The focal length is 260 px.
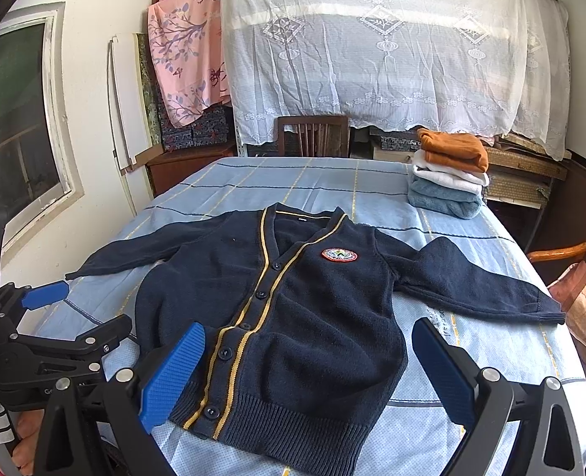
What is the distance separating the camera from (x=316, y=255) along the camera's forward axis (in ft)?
1.221

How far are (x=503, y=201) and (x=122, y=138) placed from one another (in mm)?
2200

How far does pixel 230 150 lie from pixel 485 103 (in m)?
1.374

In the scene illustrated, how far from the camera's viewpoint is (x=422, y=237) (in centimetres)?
42.6

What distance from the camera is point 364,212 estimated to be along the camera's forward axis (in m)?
0.516

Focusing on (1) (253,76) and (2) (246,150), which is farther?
(2) (246,150)

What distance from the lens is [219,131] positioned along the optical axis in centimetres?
140.3

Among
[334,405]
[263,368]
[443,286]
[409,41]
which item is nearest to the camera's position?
[334,405]

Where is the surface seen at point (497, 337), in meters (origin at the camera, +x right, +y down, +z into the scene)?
(0.258, 0.124, 0.229)

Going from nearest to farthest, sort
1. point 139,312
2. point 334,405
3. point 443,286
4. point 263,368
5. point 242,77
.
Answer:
point 334,405 < point 263,368 < point 139,312 < point 443,286 < point 242,77

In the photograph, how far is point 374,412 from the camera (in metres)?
0.168

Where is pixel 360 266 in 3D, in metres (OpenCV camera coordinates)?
(0.092, 0.039, 0.342)

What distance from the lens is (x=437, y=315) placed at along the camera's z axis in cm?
28.0

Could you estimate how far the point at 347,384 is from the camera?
8.08 inches

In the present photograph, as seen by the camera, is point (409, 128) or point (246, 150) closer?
point (409, 128)

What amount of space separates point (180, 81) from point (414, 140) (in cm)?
135.9

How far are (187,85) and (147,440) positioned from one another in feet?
5.348

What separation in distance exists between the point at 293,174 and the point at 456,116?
0.886 meters

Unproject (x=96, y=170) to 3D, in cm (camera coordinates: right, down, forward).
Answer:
(-110.1, -38.6, 108.8)

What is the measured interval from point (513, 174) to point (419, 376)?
136.9 cm

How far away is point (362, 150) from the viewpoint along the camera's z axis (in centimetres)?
129.4

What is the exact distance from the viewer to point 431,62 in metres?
0.841
